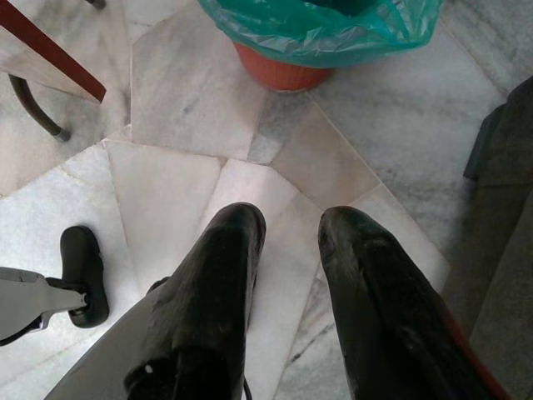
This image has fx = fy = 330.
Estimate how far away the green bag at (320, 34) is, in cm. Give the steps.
Physical size ≈ 22.8 cm
Edge pixels: (226, 34), (431, 34)
Size in the image = 431 − 226 = 205 px
Depth = focal length × physical size ÷ size in the image = 330 × 22.8 ÷ 205 = 36.7 cm
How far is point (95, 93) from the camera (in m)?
0.38
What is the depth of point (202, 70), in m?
0.64
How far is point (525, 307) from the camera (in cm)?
33.5
